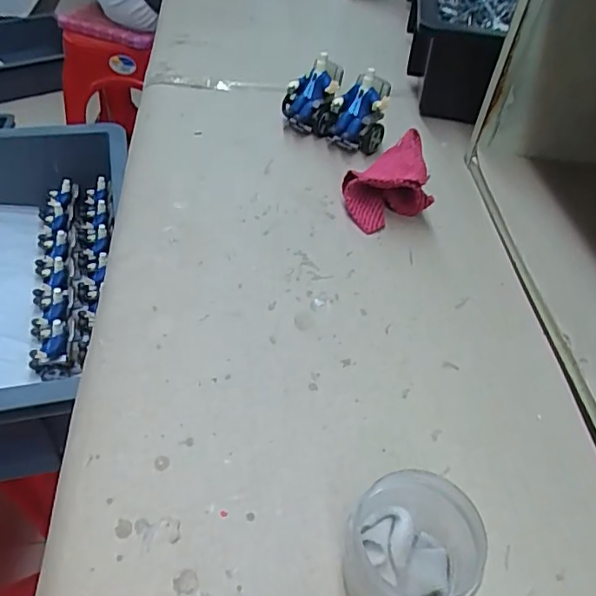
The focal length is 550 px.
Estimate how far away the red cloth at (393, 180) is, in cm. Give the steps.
Edge pixels: (348, 216), (425, 163)
Real span ≈ 7.2 cm
Span in pixels = √((425 - 348)² + (216 - 163)²) = 93 px
Depth = focal length · real span / span in pixels = 550 · 7.2 / 93 = 42.6 cm
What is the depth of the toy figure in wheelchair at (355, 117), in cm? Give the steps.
Edge pixels: (368, 68), (355, 151)
Real span ≈ 7.3 cm
Span in pixels = √((368 - 355)² + (151 - 68)²) = 84 px
Depth = focal length · real span / span in pixels = 550 · 7.3 / 84 = 47.8 cm
